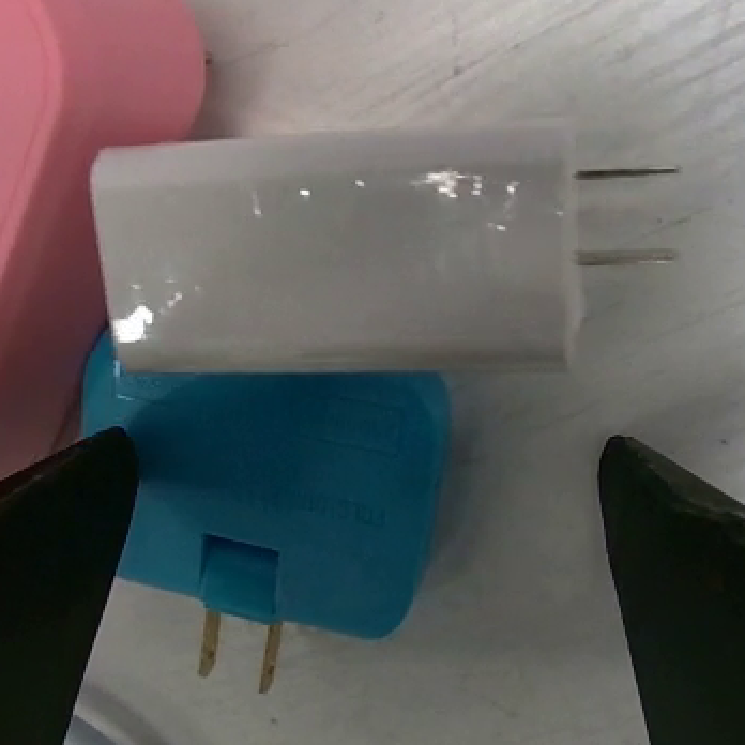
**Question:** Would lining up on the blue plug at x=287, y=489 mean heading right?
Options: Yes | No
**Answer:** No

